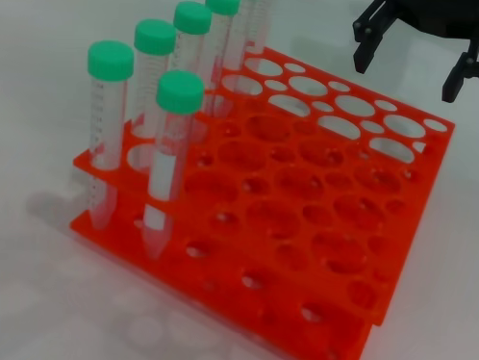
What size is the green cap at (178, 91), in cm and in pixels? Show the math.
True span ≈ 2.0 cm
Opposite edges: (158, 89), (203, 95)
Span in the image = sqrt((203 - 158)^2 + (95 - 89)^2) = 45 px
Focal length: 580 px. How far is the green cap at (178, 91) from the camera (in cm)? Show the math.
Distance = focal length * true span / span in the image = 580 * 2.0 / 45 = 25.8 cm
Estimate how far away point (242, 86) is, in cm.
41.6
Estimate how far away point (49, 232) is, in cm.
32.8
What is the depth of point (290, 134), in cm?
36.8
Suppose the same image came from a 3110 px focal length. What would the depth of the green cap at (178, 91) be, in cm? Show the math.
Distance = focal length * true span / span in the image = 3110 * 2.0 / 45 = 138.2 cm
